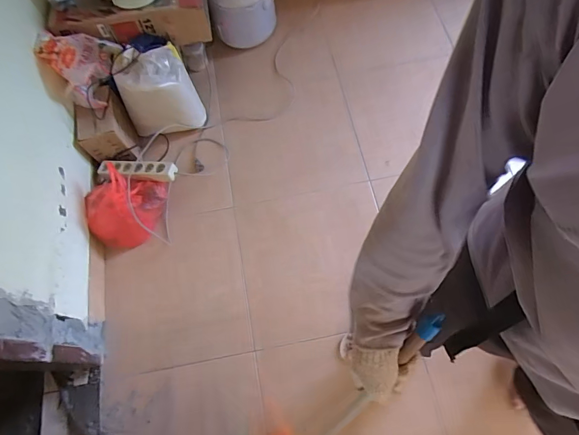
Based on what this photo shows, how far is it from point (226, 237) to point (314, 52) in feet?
2.90

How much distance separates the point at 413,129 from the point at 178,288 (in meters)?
1.00

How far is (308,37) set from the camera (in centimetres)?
162.8

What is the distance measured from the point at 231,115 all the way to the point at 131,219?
0.56 m

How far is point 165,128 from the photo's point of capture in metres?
1.40

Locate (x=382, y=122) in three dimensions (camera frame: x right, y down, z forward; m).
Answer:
(0.354, -0.363, 1.476)

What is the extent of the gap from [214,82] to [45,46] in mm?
597

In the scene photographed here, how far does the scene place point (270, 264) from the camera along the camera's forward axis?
1.29 meters

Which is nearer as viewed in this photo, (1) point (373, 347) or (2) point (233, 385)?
(1) point (373, 347)

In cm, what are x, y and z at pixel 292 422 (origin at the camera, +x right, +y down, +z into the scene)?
(0.9, 58.0, 109.3)

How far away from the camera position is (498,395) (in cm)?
107.4

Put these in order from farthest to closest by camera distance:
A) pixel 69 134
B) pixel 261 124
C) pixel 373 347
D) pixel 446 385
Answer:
pixel 261 124, pixel 69 134, pixel 446 385, pixel 373 347

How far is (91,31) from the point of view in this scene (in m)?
1.21

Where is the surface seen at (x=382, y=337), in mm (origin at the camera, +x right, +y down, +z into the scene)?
(109, 141, 454)

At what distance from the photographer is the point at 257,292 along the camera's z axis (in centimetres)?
125.4

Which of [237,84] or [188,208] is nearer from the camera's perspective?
[188,208]

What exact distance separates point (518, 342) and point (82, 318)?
1.11 m

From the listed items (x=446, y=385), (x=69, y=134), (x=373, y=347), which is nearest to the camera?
(x=373, y=347)

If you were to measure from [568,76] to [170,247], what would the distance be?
1217 millimetres

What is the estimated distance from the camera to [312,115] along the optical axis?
1544 mm

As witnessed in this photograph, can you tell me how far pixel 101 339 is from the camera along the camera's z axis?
1.19 m

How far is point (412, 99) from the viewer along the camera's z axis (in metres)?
1.47

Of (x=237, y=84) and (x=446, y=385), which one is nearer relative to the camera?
(x=446, y=385)
